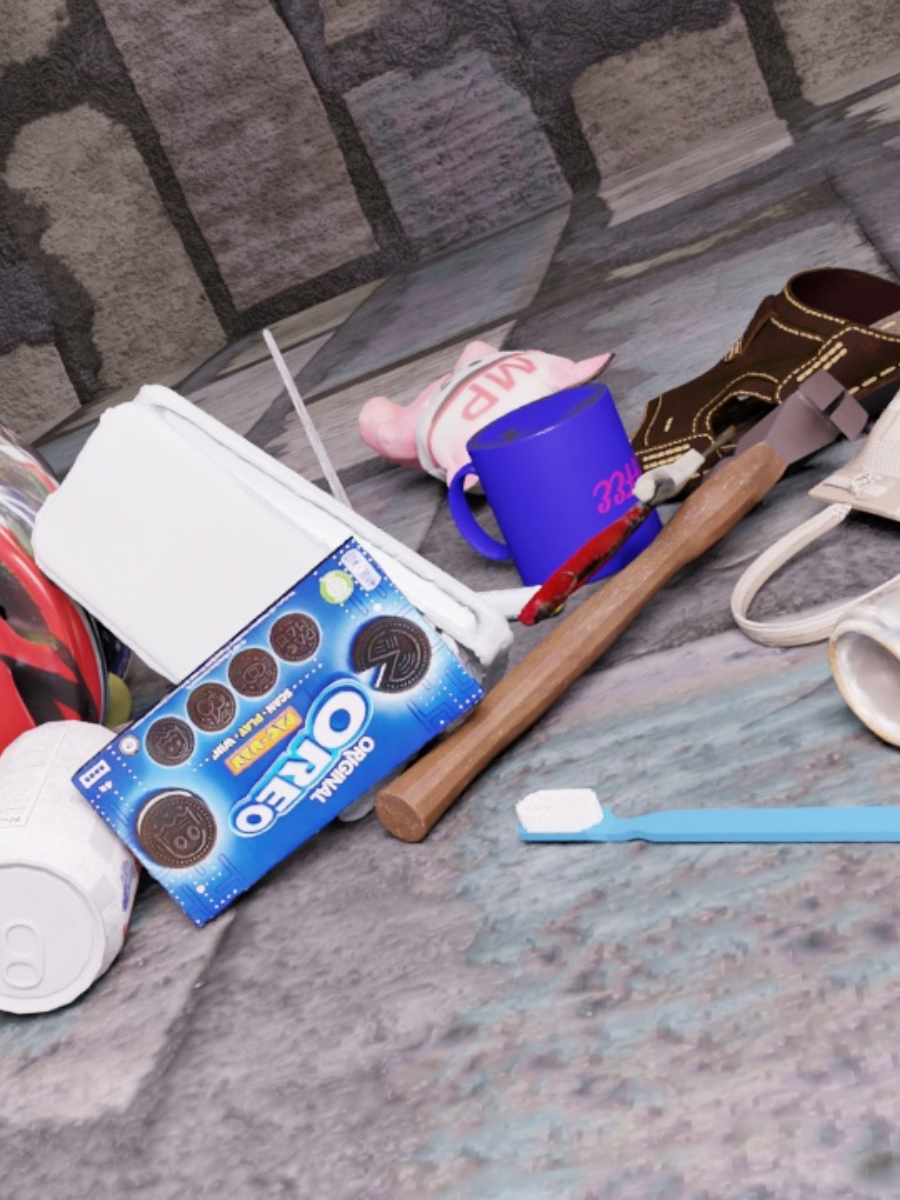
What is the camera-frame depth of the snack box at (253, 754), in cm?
61.1
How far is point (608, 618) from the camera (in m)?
0.659
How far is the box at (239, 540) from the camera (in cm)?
68.2
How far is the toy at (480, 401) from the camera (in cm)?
105.7
